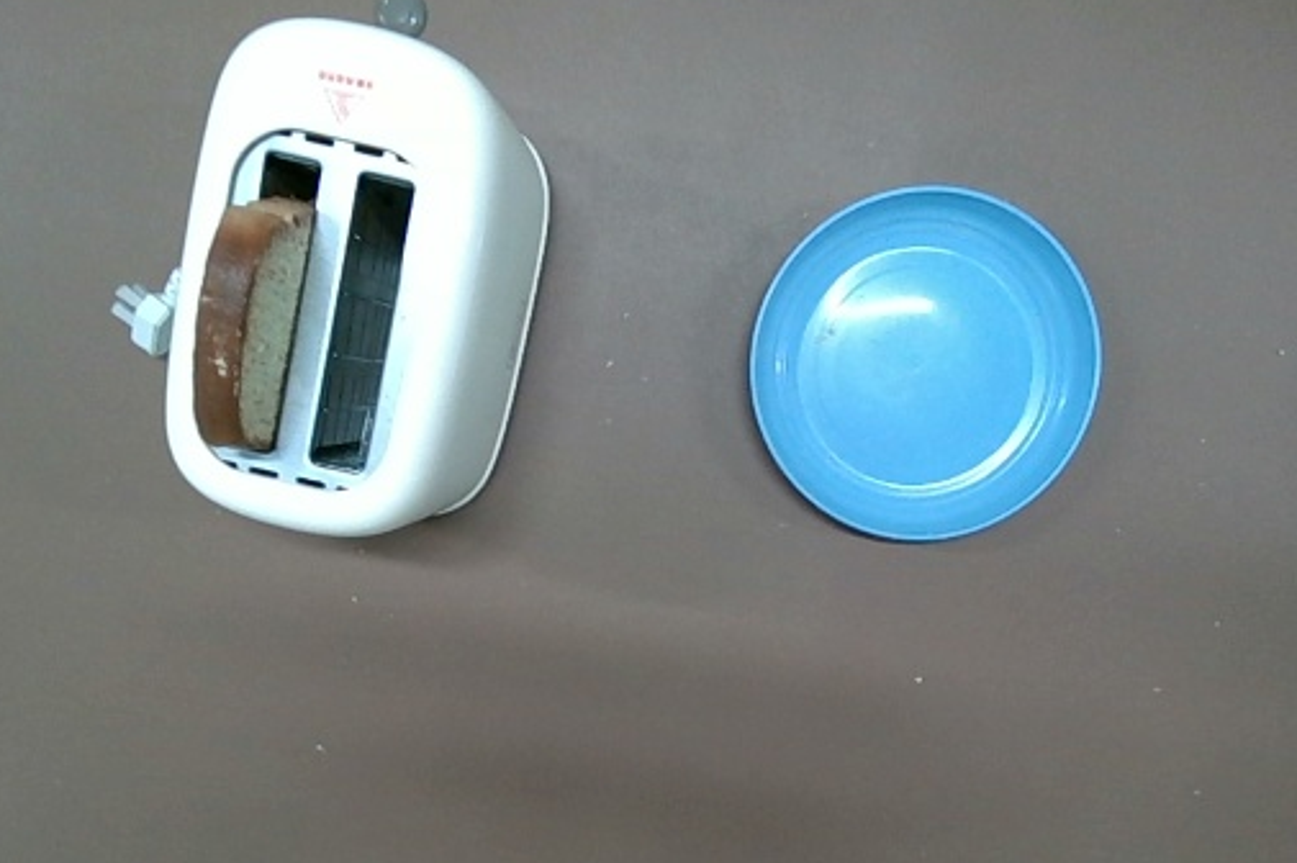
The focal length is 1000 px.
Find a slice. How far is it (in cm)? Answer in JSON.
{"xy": [260, 247], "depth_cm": 38.9}
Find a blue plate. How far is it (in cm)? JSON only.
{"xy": [928, 337], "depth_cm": 57.3}
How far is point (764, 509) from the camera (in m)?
0.601
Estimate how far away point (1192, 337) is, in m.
0.577
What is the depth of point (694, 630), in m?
0.614
